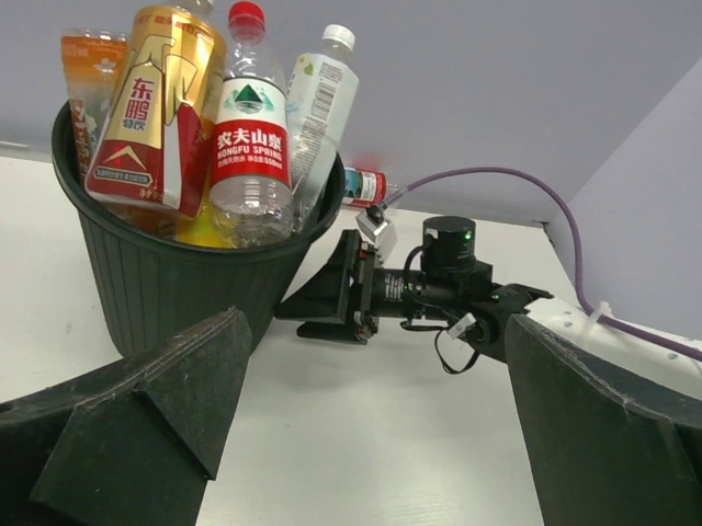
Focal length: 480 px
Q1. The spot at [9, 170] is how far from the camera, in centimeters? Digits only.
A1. 67.1

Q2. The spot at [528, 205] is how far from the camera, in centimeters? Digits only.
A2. 98.9

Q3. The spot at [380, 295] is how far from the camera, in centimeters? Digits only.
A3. 52.6

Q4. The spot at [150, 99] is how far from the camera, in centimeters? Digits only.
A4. 32.4

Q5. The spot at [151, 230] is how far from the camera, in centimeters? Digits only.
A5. 35.3

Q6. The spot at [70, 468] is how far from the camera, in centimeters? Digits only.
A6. 7.2

